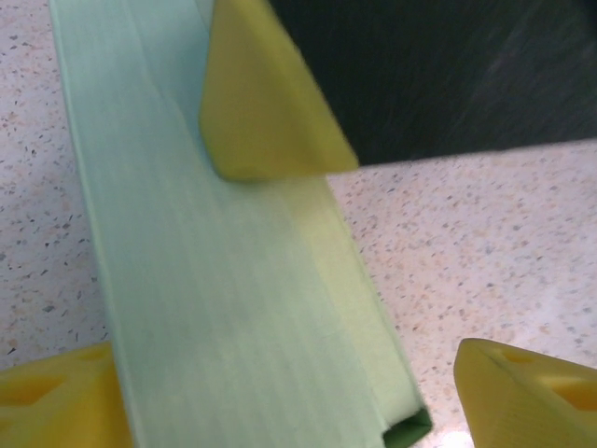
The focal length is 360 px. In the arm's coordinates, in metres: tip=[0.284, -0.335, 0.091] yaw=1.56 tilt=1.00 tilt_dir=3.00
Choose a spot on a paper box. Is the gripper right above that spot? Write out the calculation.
Paper box: at (215, 309)
Spot straight below the gripper: (303, 356)
Error right in the picture ~ -0.022 m
Error up in the picture ~ 0.004 m
Picture right, in the arm's axes = (cos(yaw), sin(yaw)) = (cos(1.56), sin(1.56)) = (0.011, 1.000)
Picture up, in the arm's axes = (-sin(yaw), cos(yaw)) = (-1.000, 0.011)
Move = error right * picture right + error up * picture up = -0.022 * (0.011, 1.000) + 0.004 * (-1.000, 0.011) = (-0.004, -0.022) m
Target = tip + move = (0.284, -0.335) + (-0.004, -0.022) = (0.280, -0.357) m
Length of the move = sqrt((-0.004)**2 + (-0.022)**2) = 0.022 m
Lined up (within 0.02 m)? 0.022 >= 0.02, so no
